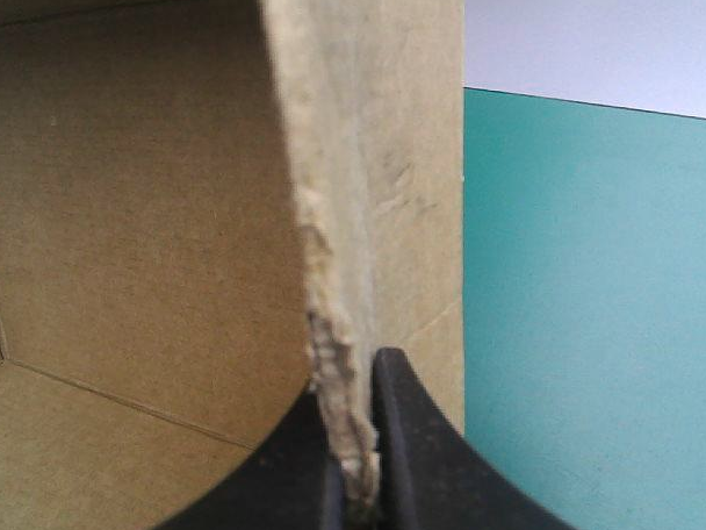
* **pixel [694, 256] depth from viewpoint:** 0.444 meters
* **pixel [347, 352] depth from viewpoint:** 0.091 meters
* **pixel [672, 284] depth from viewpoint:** 0.439 meters
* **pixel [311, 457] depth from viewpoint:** 0.080 meters
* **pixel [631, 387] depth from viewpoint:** 0.414 meters
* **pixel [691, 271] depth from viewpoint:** 0.439 meters
